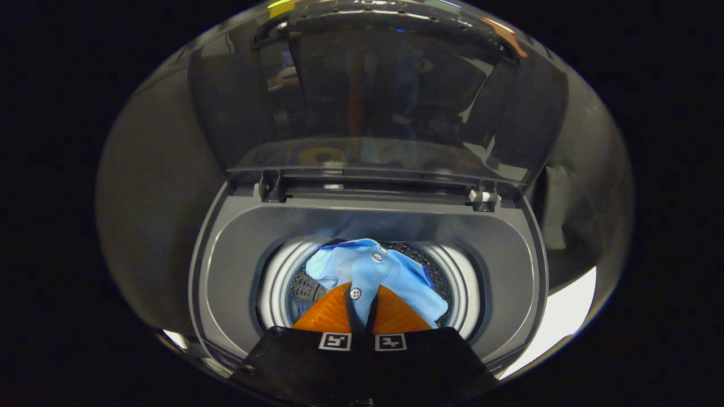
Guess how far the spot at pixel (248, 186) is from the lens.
It's 20 centimeters away.

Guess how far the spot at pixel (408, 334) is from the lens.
It's 6 centimeters away.

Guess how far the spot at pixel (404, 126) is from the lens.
It's 15 centimeters away.

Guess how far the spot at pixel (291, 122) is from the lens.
It's 14 centimeters away.

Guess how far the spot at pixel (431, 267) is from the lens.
It's 21 centimeters away.

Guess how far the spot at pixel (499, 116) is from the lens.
It's 11 centimeters away.

